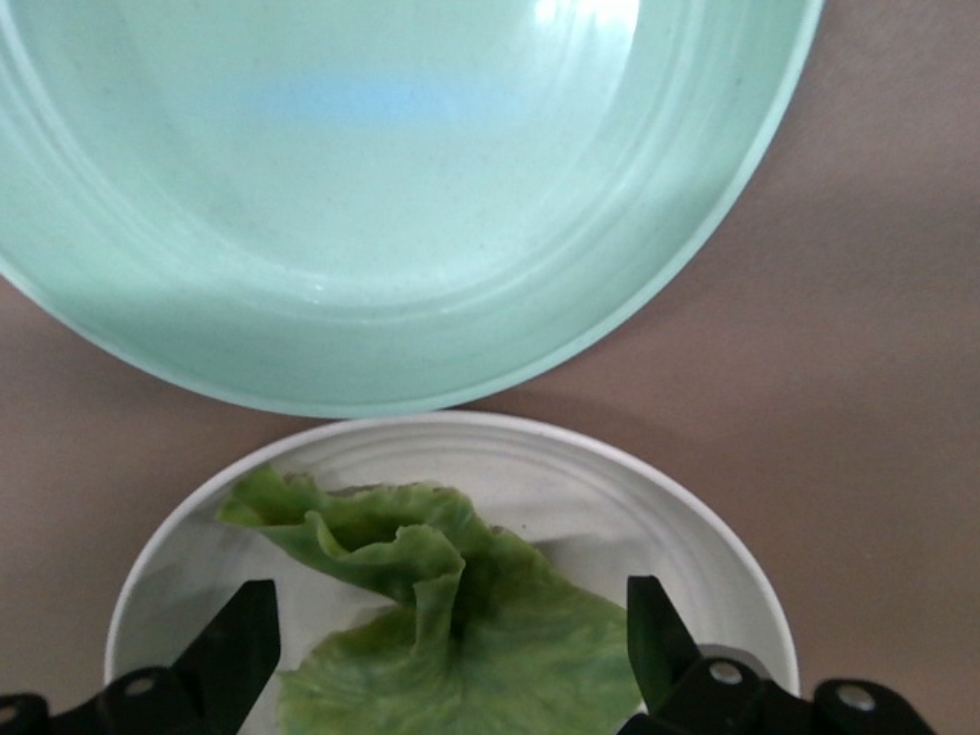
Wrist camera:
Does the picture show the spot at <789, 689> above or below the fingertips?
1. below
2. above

1.

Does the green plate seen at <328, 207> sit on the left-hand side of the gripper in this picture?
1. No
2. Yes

2.

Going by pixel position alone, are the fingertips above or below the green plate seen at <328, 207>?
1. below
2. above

1.

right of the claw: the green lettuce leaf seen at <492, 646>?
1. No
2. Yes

2.

